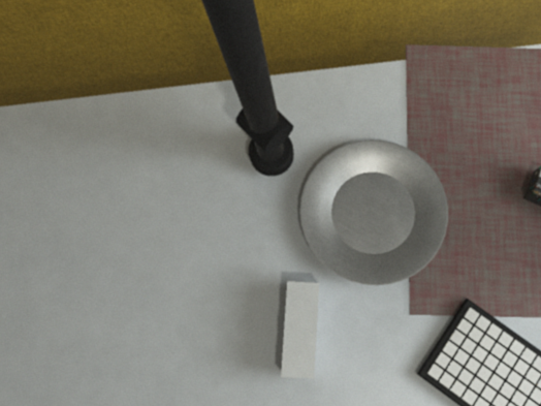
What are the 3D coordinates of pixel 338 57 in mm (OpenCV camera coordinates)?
(157, -336, 1300)

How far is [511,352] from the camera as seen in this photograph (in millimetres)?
789

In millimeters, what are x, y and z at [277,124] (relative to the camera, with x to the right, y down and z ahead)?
(9, -100, 724)

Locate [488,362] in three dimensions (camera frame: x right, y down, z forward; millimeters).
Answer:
(307, 224, 786)

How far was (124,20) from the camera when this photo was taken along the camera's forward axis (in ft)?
3.522

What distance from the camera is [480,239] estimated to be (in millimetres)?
839

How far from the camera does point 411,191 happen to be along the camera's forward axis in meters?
0.856

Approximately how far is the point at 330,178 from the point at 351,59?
551mm

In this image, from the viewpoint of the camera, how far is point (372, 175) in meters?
0.868

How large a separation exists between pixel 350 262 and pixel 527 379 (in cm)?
29.5

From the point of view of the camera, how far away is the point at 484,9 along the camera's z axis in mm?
1148

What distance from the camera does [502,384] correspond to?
2.563ft

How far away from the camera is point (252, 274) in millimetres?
856

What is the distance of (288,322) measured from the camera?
78.8 cm
